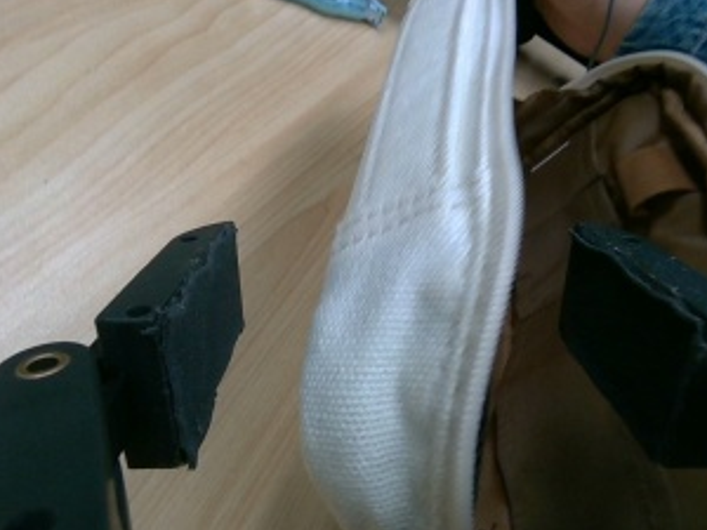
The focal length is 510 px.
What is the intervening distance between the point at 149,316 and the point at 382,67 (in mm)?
278

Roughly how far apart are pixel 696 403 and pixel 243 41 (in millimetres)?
269

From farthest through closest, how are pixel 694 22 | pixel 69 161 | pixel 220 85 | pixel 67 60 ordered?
pixel 694 22 → pixel 220 85 → pixel 67 60 → pixel 69 161

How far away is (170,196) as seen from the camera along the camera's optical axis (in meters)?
0.194

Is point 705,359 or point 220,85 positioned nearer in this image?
point 705,359

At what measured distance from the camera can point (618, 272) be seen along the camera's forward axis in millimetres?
88

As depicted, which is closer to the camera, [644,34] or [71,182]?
[71,182]

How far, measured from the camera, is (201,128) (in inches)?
8.77

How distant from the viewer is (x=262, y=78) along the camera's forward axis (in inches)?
10.25

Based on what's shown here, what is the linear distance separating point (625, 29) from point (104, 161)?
0.319 meters

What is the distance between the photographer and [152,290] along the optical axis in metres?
0.082

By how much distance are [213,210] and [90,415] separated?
0.471 feet

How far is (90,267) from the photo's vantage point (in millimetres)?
166

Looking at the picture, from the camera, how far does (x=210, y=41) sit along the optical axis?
10.38 inches

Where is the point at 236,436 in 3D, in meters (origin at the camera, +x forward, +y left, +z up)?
(0.151, 0.034, -0.051)

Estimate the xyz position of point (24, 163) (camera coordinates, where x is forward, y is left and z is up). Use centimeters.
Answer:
(18.0, 11.4, 3.5)

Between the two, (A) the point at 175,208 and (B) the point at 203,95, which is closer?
(A) the point at 175,208

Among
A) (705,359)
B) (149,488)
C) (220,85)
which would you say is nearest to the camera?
(705,359)

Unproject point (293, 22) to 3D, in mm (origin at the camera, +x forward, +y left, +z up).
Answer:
(307, 36, 145)

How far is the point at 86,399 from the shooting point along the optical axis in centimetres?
6.5

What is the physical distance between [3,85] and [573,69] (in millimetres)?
378

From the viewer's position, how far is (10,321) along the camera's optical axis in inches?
5.80

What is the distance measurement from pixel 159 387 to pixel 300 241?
13.3 cm
